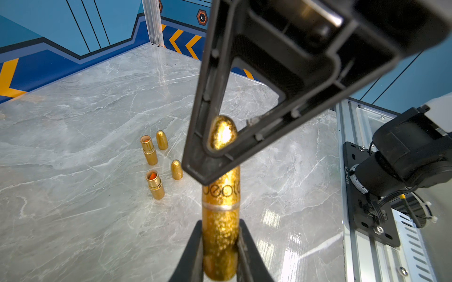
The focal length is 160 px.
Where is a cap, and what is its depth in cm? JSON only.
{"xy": [223, 133], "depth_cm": 7.5}
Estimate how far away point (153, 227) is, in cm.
23.0
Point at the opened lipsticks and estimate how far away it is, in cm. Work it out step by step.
Pixel: (149, 150)
Edge pixels: (144, 135), (154, 165)
Span in pixels = sqrt((154 - 144)**2 + (165 - 135)**2) = 32 px
Physical span ~ 5.8 cm
Depth = focal length * physical span / span in pixels = 160 * 5.8 / 32 = 29.0 cm
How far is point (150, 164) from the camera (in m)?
0.293
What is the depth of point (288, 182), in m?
0.303
